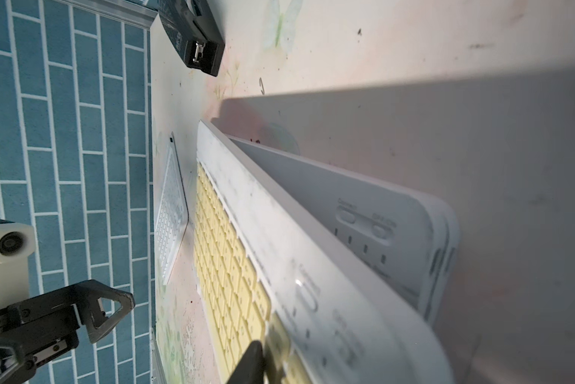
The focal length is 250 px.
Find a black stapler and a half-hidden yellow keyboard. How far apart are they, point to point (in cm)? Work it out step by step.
Black stapler: pixel (191, 29), depth ≈ 21.7 cm
Half-hidden yellow keyboard: pixel (242, 320), depth ≈ 11.3 cm
Offset across the image ≈ 19.9 cm
Depth offset = 21.7 − 11.3 = 10.4 cm
Straight-line distance = √(offset across the image² + depth offset²) = √(19.9² + 10.4²) = 22.5 cm
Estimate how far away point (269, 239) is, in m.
0.09
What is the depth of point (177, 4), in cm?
22.7
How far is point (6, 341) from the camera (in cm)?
21.9
